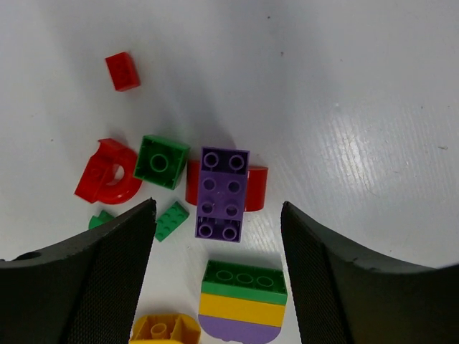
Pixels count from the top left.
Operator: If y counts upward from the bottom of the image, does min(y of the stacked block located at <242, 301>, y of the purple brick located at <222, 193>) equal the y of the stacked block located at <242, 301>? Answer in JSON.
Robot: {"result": "yes"}
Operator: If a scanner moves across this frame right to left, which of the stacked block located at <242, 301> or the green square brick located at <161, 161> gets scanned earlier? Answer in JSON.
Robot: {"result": "the stacked block"}
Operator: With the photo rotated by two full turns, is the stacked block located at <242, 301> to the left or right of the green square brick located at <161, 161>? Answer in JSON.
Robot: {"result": "right"}
